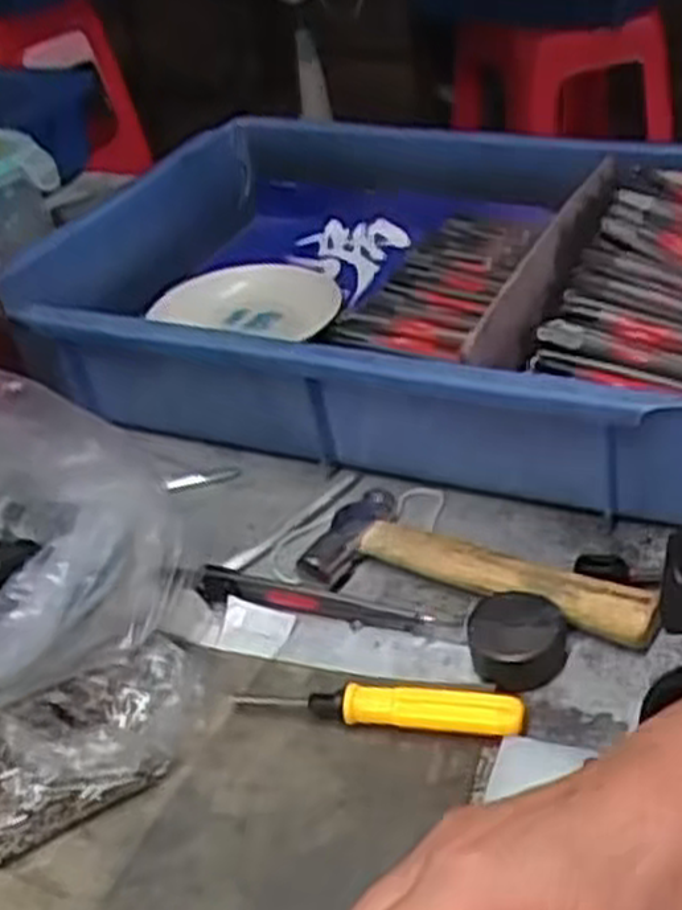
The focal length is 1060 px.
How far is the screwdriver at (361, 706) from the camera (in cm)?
41.1
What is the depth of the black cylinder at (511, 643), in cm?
43.4
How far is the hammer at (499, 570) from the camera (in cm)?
47.6
